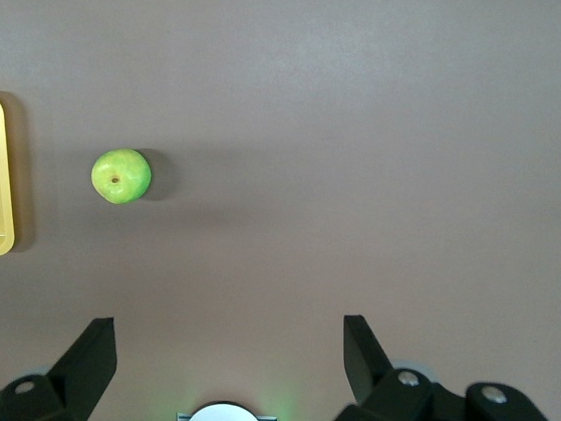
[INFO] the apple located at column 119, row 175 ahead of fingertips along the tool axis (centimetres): 39.0
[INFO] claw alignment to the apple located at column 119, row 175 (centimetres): left: 17.6, up: 2.5
